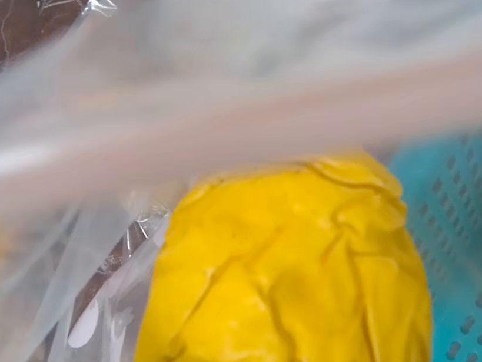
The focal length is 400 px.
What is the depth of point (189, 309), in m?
0.068
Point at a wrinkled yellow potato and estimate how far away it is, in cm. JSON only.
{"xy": [282, 341], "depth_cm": 6.3}
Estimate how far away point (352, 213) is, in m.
0.074
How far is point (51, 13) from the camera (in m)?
0.457
